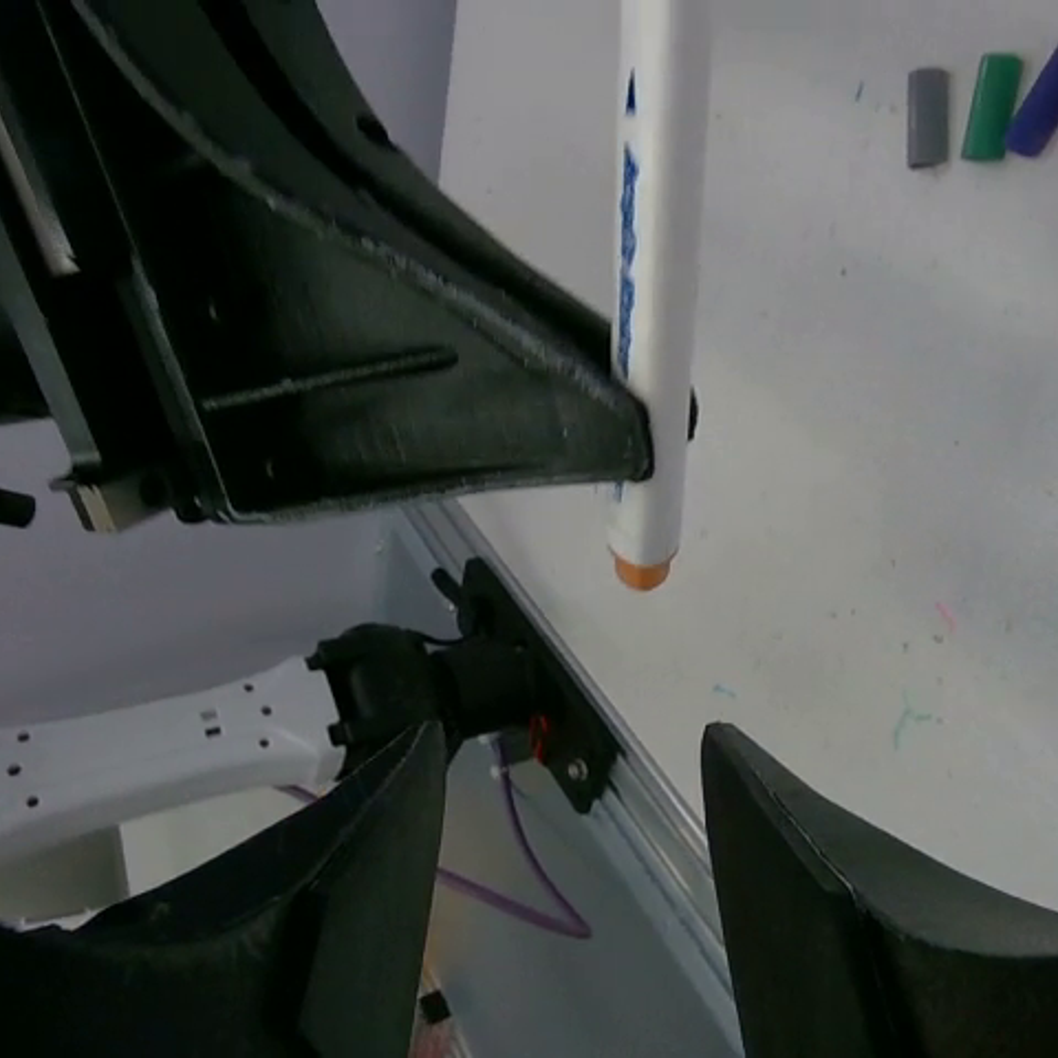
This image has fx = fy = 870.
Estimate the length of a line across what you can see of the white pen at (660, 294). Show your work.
Real span ≈ 1.1 cm
Edge pixels: (618, 293), (695, 296)
Apparent span = sqrt((695 - 618)^2 + (296 - 293)^2) = 77 px
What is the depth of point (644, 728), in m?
0.505
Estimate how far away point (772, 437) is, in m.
0.381
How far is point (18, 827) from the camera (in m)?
0.405
